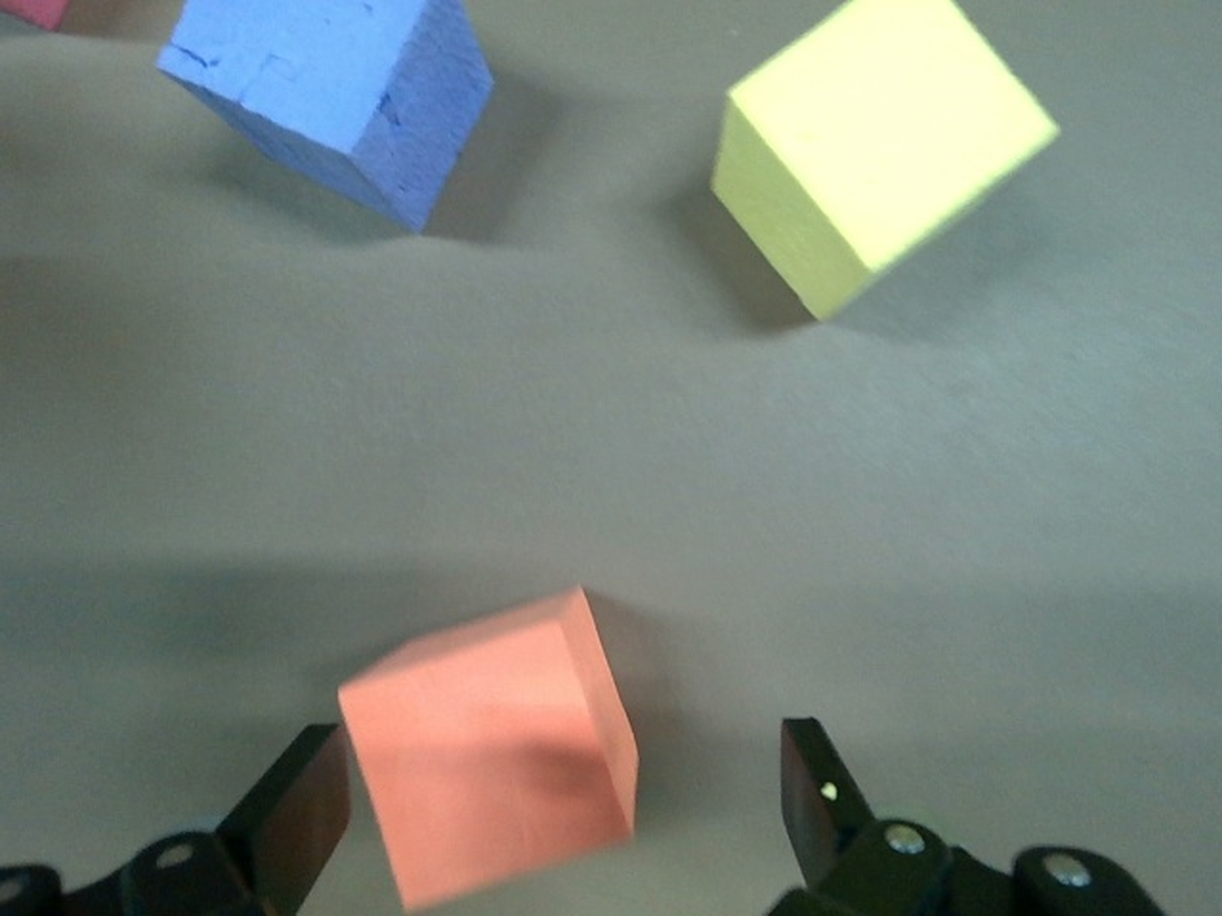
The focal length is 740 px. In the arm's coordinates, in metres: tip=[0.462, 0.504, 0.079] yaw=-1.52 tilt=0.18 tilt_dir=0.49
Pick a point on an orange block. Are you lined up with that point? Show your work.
Orange block: at (489, 729)
Where the gripper would land: (578, 701)
Error right in the picture ~ -0.023 m
Error up in the picture ~ -0.007 m
Picture right, in the arm's axes = (cos(yaw), sin(yaw)) = (cos(-1.52), sin(-1.52)) = (0.051, -0.999)
Picture up, in the arm's axes = (-sin(yaw), cos(yaw)) = (0.999, 0.051)
Move = error right * picture right + error up * picture up = -0.023 * (0.051, -0.999) + (-0.007) * (0.999, 0.051) = (-0.008, 0.023) m
Target = tip + move = (0.462, 0.504) + (-0.008, 0.023) = (0.454, 0.527) m
Length of the move = sqrt((-0.008)**2 + 0.023**2) = 0.024 m
Lined up (within 0.02 m)? 0.024 >= 0.02, so no
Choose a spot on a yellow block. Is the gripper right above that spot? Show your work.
Yellow block: at (867, 134)
Where the gripper would land: (578, 701)
Error right in the picture ~ 0.074 m
Error up in the picture ~ 0.141 m
Picture right, in the arm's axes = (cos(yaw), sin(yaw)) = (cos(-1.52), sin(-1.52)) = (0.051, -0.999)
Picture up, in the arm's axes = (-sin(yaw), cos(yaw)) = (0.999, 0.051)
Move = error right * picture right + error up * picture up = 0.074 * (0.051, -0.999) + 0.141 * (0.999, 0.051) = (0.145, -0.067) m
Target = tip + move = (0.462, 0.504) + (0.145, -0.067) = (0.607, 0.437) m
Length of the move = sqrt(0.145**2 + (-0.067)**2) = 0.160 m
Lined up (within 0.02 m)? 0.160 >= 0.02, so no
